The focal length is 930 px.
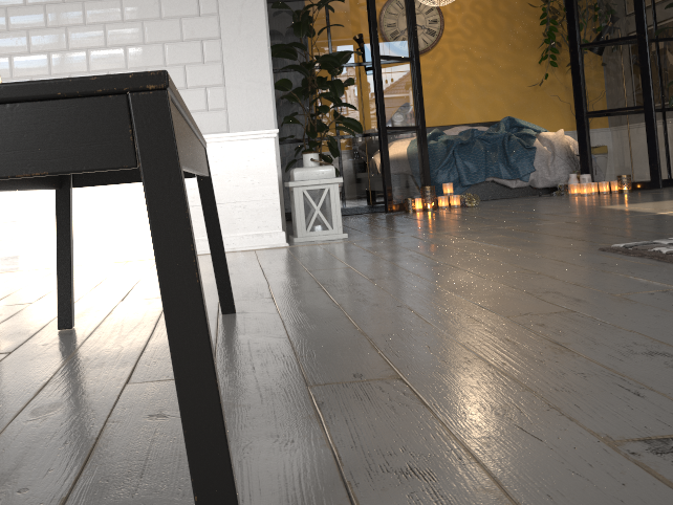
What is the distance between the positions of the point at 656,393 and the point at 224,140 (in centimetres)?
350

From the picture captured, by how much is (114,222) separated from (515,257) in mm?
2165

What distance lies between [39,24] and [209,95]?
92 centimetres

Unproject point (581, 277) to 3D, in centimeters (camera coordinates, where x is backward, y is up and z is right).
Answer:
(-264, -6, 68)

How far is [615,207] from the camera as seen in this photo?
564 centimetres

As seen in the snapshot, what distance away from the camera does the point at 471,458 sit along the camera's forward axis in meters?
1.12

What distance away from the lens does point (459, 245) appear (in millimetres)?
3962

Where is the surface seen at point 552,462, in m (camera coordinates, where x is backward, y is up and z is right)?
(-1.09, -0.23, 0.24)

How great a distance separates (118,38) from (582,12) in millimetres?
4436

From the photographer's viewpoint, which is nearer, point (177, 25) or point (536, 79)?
point (177, 25)

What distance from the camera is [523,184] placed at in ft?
26.5

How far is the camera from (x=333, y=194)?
4920 millimetres

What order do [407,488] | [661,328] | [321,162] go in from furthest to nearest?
[321,162] > [661,328] > [407,488]

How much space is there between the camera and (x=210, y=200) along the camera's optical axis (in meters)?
2.37

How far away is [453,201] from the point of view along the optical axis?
7.23 metres

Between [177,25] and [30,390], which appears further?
[177,25]

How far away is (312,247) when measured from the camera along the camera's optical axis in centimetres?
449

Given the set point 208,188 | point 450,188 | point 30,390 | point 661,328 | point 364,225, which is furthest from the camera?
point 450,188

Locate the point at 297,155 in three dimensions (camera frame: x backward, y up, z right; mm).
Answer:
(-7456, 784, -317)

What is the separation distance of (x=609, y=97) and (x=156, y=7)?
14.1ft

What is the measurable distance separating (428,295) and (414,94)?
5140mm

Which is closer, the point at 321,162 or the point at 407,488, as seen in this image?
the point at 407,488

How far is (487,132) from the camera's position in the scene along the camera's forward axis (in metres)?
8.51
